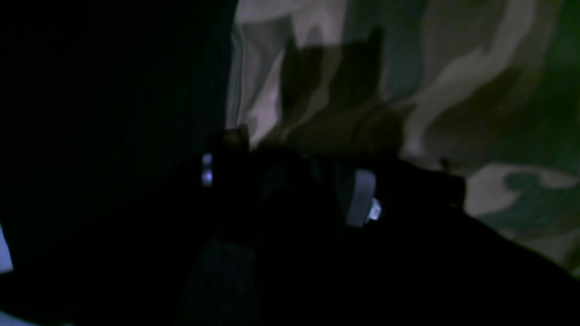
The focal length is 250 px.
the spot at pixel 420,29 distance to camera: 8.0 cm
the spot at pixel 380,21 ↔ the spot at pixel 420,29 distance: 1.3 cm
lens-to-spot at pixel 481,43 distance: 7.4 cm
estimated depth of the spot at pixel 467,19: 7.5 cm
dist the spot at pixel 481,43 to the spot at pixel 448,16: 1.3 cm
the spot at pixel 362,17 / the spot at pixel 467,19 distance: 3.2 cm
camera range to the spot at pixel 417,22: 8.0 cm
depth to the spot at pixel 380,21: 8.3 cm
